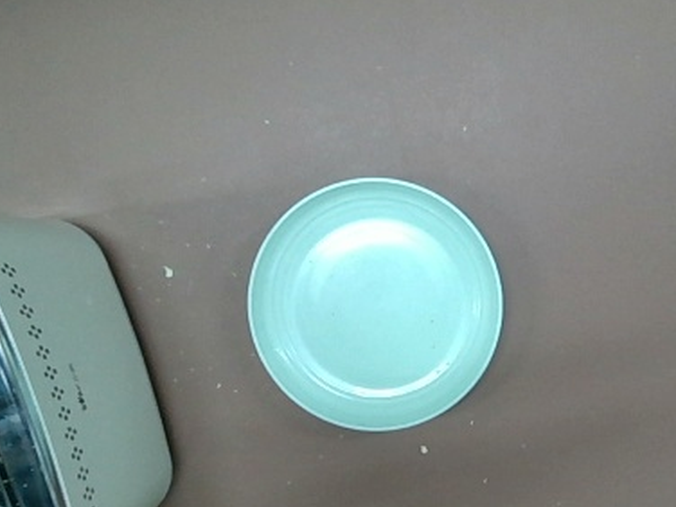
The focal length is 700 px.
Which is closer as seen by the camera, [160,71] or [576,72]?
[576,72]

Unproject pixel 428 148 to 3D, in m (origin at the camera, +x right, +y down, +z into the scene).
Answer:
(0.073, -0.083, 0.561)

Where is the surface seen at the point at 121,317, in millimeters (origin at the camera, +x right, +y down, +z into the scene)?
(-167, 51, 570)

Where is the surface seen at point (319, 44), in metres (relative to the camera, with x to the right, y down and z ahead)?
(-0.013, -0.162, 0.570)

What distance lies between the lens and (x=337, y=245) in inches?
22.21

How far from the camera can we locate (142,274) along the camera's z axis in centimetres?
59.4

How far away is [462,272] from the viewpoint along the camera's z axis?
0.547 m

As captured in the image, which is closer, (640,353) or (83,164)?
(640,353)

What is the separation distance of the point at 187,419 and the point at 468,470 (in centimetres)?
23.9

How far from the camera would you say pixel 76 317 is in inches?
19.80

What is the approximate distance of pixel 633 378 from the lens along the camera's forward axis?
0.543m

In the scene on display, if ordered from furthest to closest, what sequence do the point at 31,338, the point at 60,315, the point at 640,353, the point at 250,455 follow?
the point at 250,455 → the point at 640,353 → the point at 60,315 → the point at 31,338

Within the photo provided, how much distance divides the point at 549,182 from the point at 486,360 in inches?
5.95

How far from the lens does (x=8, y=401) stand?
0.421 m

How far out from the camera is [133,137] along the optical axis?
592 millimetres

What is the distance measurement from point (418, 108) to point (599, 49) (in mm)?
150

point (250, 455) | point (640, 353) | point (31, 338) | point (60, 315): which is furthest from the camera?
point (250, 455)

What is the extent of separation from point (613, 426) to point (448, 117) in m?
0.288

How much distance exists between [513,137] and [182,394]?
1.125ft

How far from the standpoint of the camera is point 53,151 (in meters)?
0.601

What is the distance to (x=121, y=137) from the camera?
1.946ft

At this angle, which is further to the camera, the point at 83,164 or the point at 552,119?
the point at 83,164

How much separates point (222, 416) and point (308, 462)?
0.082 metres
